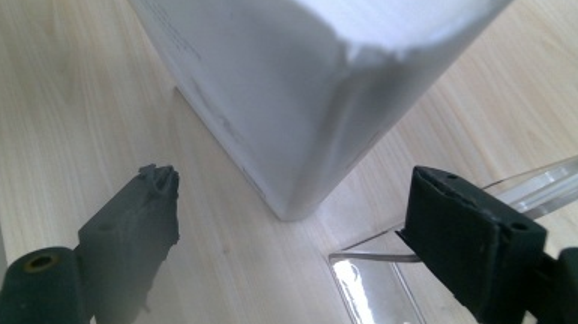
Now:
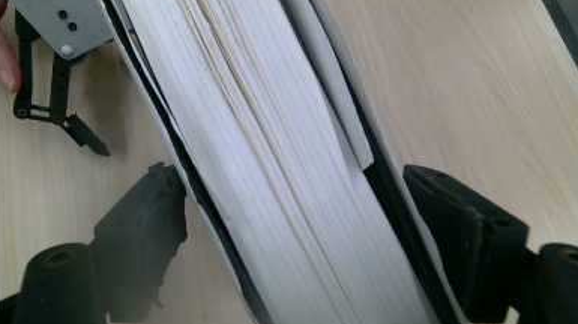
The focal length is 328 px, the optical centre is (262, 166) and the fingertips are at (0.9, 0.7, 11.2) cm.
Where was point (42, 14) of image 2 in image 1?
out of view
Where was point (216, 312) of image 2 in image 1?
[238, 245]
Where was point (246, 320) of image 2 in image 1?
[273, 243]
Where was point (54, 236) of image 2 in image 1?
[62, 219]
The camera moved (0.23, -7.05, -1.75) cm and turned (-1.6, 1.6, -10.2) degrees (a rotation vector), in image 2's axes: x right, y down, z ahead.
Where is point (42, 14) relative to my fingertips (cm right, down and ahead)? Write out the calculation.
In image 1: out of view, so can't triangulate
Depth by eye ≈ 18.9 cm
Right of the camera ≈ -12.8 cm
Down from the camera ≈ -8.9 cm
From the fingertips = (right, down, depth) − fingertips = (-12.8, -8.9, 18.9) − (0.9, 0.7, 11.2) = (-13.7, -9.6, 7.7) cm
Would closing now pinch that exact spot? no
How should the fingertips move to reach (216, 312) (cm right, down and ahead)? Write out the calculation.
In image 1: (238, 245)
Lens distortion: small
Corrected for the turn = (238, 245) rotated by (1.6, -1.6, 10.2) degrees = (216, 229)
Parallax in y = 229 − 312 = -83 px
Pixels from centre = 229 − 166 = 63 px
Depth = (focal length × move down − pixels from centre × move ahead) / parallax = (328 × (-7.05) − 63 × (-1.75)) / (-83) = (-2312.4 − (-110.25)) / (-83) = -2202.15 / (-83) = 26.5 cm
Right of the camera ≈ -3.7 cm
Down from the camera ≈ 12.0 cm
From the fingertips = (right, down, depth) − fingertips = (-3.7, 12.0, 26.5) − (0.9, 0.7, 11.2) = (-4.6, 11.3, 15.3) cm
Would closing now pinch that exact spot? no
